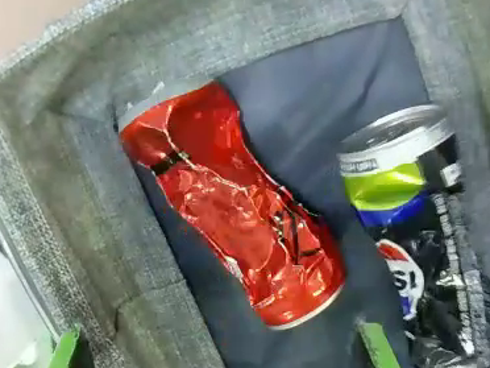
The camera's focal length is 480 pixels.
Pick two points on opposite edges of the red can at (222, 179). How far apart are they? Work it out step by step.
Actual size ≈ 13.6 cm
Endpoints: (154, 94), (325, 308)
Size in pixels = √((325 - 154)² + (308 - 94)²) = 274 px
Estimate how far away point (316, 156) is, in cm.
23.4
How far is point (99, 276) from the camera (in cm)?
25.6
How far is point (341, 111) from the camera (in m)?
0.22
